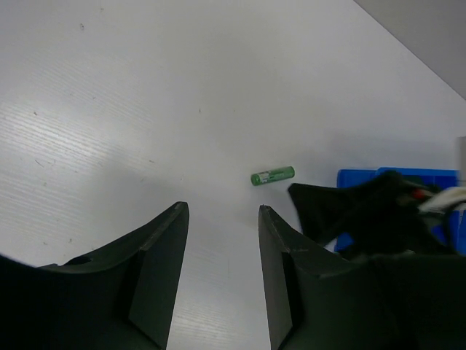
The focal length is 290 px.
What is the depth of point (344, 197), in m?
0.251
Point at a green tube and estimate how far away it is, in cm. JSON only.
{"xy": [285, 173], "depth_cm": 43.5}
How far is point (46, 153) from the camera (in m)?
0.326
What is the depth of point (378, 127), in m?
0.533
